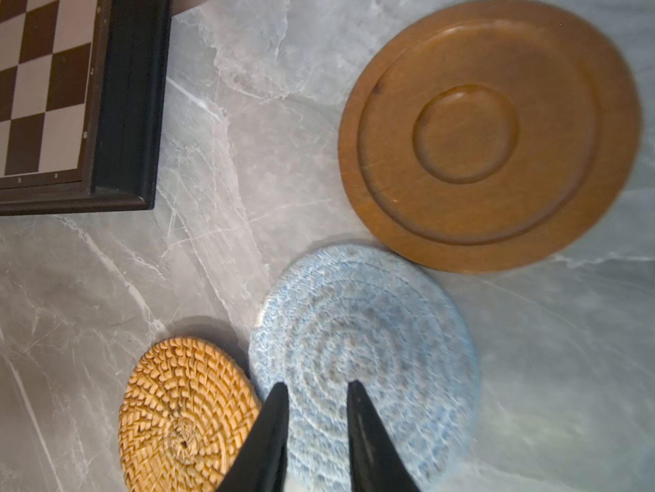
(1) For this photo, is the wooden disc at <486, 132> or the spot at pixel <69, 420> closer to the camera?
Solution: the wooden disc at <486, 132>
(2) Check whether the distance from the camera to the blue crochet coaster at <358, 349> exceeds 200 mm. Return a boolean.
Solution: false
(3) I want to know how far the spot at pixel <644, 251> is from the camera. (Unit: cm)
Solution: ~10.6 cm
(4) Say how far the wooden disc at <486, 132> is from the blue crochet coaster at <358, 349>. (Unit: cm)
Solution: ~10.5 cm
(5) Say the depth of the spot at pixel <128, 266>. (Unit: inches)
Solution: ~7.1 in
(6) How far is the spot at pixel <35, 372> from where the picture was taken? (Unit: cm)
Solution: ~19.9 cm
